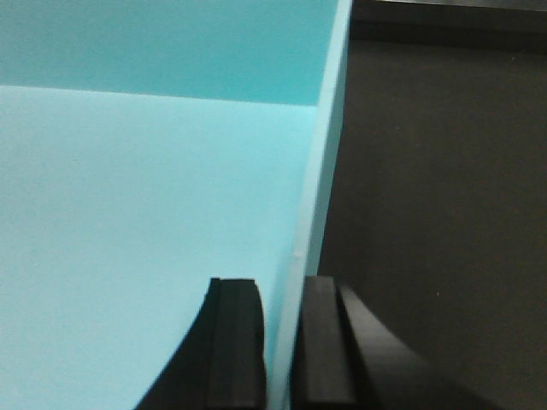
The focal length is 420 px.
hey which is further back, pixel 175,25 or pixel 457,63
Pixel 457,63, I'd say.
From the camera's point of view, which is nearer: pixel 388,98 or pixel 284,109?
The nearer one is pixel 284,109.
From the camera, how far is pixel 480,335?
Depth: 0.461m.
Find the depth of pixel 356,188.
I'd say 0.613m.
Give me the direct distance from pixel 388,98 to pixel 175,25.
I get 0.567m.
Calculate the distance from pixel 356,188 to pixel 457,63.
~0.342m
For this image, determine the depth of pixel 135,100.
The depth is 0.254m.
